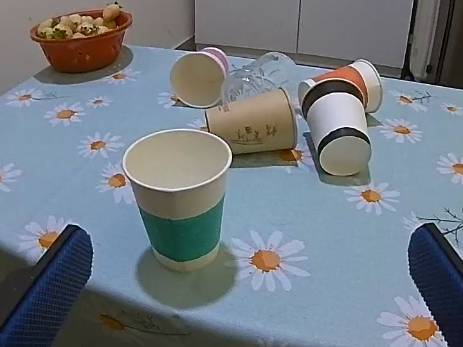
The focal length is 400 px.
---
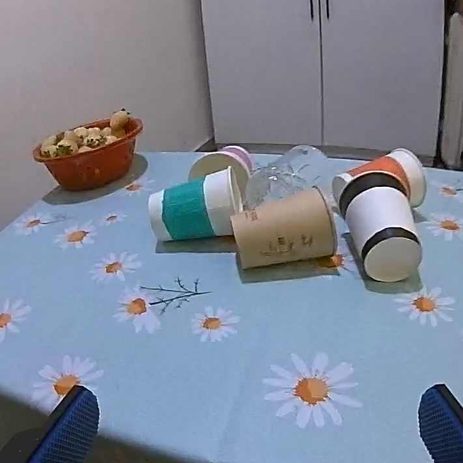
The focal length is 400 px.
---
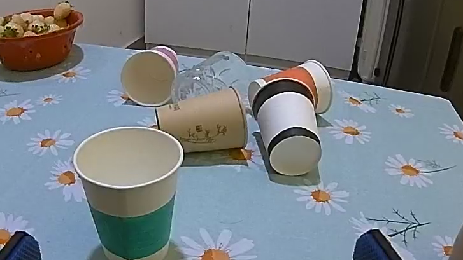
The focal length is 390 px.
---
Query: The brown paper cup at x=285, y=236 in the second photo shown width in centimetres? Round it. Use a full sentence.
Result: To grasp the brown paper cup at x=285, y=236 in the second photo shown, the gripper must open about 6 centimetres.
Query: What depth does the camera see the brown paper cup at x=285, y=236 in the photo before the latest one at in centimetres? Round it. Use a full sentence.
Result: The picture puts the brown paper cup at x=285, y=236 in the photo before the latest one at a depth of 35 centimetres.
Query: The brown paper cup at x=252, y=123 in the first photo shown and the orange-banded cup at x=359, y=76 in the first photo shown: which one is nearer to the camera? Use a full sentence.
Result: Of the orange-banded cup at x=359, y=76 in the first photo shown and the brown paper cup at x=252, y=123 in the first photo shown, the one nearer the lens is the brown paper cup.
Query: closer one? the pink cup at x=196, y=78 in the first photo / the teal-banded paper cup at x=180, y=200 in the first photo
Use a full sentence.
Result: Between the teal-banded paper cup at x=180, y=200 in the first photo and the pink cup at x=196, y=78 in the first photo, the nearer to the camera turns out to be the teal-banded paper cup.
